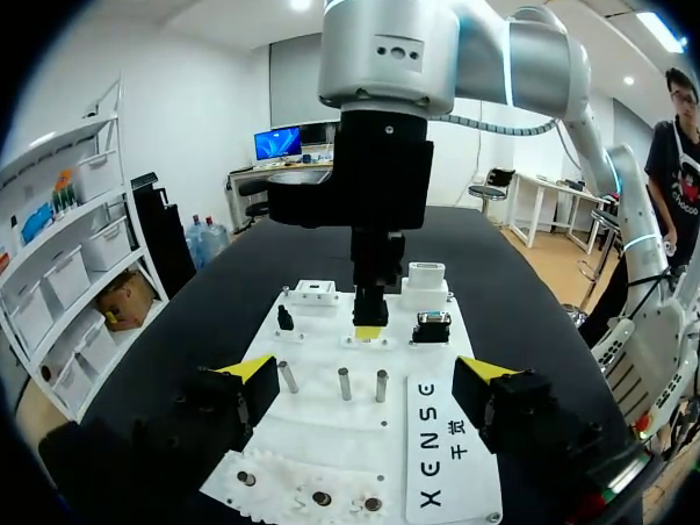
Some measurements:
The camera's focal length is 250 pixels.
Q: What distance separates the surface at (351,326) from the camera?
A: 286 millimetres.
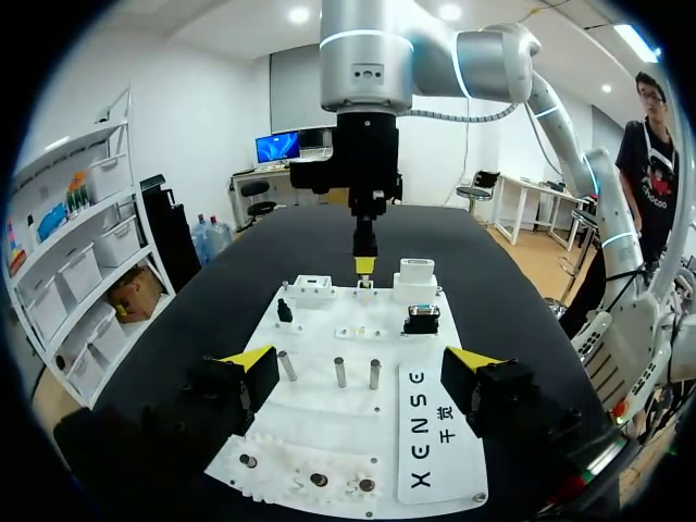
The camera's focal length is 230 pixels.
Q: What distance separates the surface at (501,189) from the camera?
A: 2208 millimetres.
